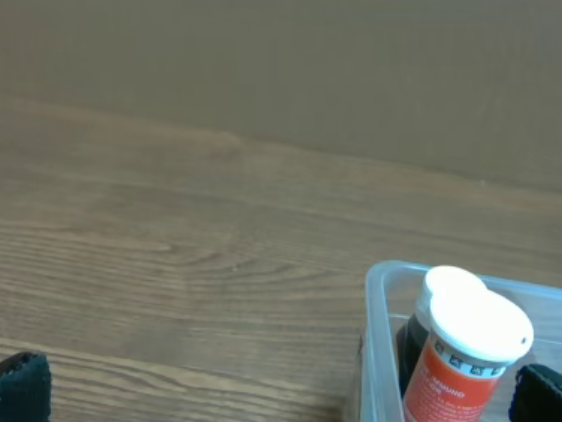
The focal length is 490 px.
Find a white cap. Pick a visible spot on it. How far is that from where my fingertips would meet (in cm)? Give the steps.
Where the fingertips would meet: pixel (275, 383), depth: about 9.5 cm
White cap: pixel (446, 276), depth: about 22.6 cm
Ahead = object depth - fingertip depth = 22.6 - 9.5 = 13.1 cm
Right of the fingertips: about 7.8 cm
Down from the fingertips: about -0.3 cm
Distance = sqrt(ahead^2 + right^2 + down^2) = sqrt(13.1^2 + 7.8^2 + (-0.3)^2) = 15.2 cm
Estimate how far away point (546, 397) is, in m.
0.085
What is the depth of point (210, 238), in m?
0.417
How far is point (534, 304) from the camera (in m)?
0.261
